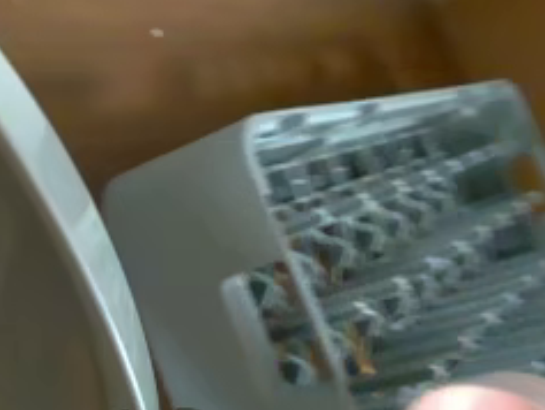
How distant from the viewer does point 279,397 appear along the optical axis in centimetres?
36.8

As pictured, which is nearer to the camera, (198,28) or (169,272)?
(169,272)

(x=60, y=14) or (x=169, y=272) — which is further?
(x=60, y=14)

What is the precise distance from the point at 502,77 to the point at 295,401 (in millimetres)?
691

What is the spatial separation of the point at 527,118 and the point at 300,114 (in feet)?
1.40

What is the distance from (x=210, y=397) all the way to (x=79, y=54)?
0.706 ft

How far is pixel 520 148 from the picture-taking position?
775 millimetres

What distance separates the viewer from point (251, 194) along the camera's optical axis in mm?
359

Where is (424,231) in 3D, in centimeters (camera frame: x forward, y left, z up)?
(67.1, -12.8, -2.2)

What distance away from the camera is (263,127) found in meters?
0.38

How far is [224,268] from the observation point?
0.37 metres

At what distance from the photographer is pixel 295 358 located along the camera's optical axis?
363mm

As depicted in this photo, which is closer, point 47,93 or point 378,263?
point 47,93

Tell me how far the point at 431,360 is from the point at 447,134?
24.2 cm

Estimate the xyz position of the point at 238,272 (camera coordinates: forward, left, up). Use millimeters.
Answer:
(369, 18, -33)

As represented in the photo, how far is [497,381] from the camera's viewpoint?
1.258ft

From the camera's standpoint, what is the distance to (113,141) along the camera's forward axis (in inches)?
17.26

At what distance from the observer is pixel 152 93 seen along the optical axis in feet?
1.58

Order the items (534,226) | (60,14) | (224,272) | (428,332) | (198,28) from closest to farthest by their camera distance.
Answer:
(224,272) < (60,14) < (198,28) < (428,332) < (534,226)

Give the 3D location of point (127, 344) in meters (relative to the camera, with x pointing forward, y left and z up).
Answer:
(0.087, 0.017, -0.016)

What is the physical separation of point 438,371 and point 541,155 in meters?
0.28

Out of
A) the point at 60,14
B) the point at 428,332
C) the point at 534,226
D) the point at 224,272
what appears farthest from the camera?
the point at 534,226

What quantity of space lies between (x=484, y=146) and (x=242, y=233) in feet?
1.57
